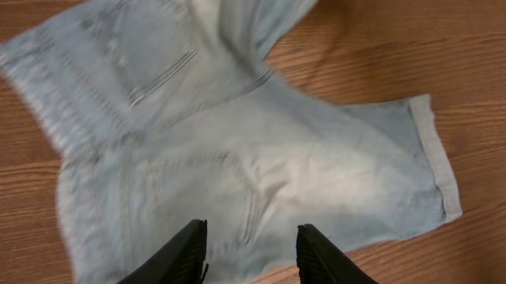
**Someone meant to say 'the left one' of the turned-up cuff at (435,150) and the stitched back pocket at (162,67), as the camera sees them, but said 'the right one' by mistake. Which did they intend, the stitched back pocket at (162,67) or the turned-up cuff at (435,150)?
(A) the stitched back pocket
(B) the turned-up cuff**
A

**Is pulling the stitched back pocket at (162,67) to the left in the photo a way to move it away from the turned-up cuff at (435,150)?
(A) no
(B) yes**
B

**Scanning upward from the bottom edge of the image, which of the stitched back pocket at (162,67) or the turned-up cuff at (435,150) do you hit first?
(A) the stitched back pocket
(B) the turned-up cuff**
B

